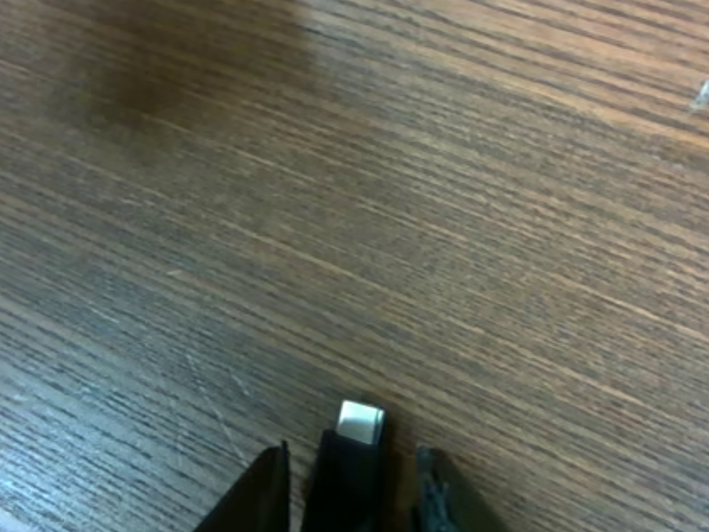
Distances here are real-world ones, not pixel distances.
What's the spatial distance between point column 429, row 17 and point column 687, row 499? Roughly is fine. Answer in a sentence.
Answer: It's about 101 mm.
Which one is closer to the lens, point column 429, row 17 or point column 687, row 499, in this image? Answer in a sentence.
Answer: The nearer one is point column 687, row 499.
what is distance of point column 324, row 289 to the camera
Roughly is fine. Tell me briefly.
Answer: 106 mm.
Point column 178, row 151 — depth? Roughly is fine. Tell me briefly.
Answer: Around 117 mm.
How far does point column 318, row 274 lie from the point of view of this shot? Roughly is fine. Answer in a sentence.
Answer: That's 107 mm.
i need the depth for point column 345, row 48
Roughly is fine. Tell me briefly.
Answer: Approximately 114 mm.
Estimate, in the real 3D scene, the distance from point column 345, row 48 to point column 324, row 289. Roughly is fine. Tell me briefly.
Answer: Close to 51 mm.
